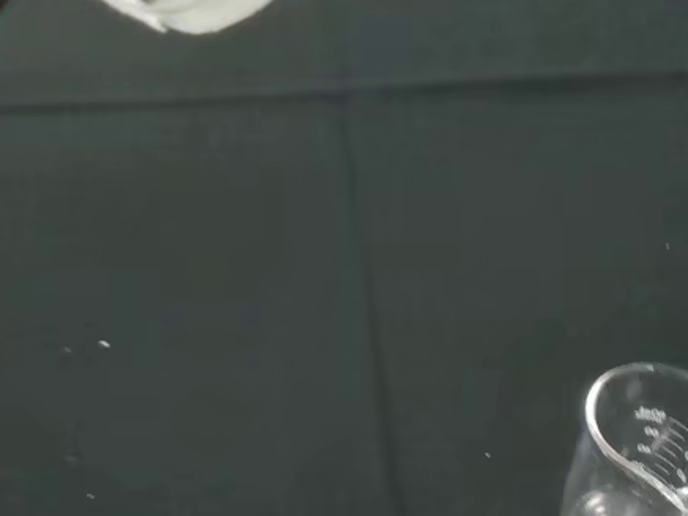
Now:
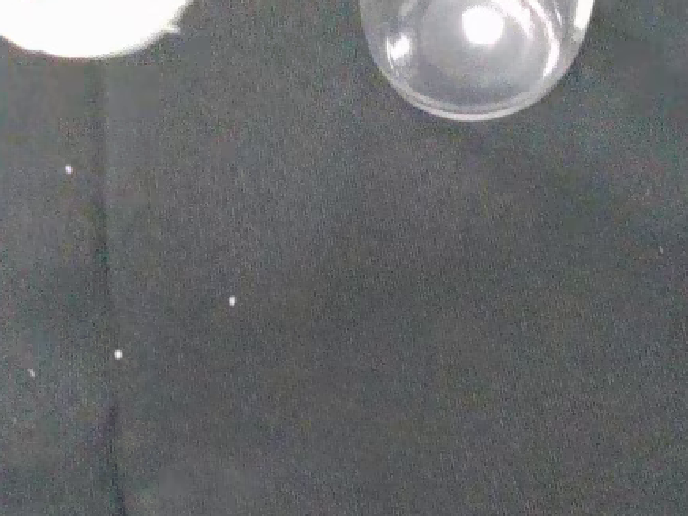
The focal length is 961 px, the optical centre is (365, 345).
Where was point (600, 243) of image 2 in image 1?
out of view
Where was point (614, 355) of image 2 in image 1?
out of view
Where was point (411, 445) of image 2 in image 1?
out of view
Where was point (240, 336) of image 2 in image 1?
out of view
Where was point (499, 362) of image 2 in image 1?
out of view
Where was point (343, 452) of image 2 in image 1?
out of view
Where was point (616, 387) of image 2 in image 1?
out of view
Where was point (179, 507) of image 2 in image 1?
out of view
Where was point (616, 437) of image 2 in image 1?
out of view
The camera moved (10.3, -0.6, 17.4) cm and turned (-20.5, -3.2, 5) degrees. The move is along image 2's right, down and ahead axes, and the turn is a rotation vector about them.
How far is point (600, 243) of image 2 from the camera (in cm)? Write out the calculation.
Match in image 1: out of view, so can't triangulate
Estimated depth ≈ 20.5 cm
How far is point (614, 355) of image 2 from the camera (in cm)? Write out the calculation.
Match in image 1: out of view, so can't triangulate
Estimated depth ≈ 19.6 cm
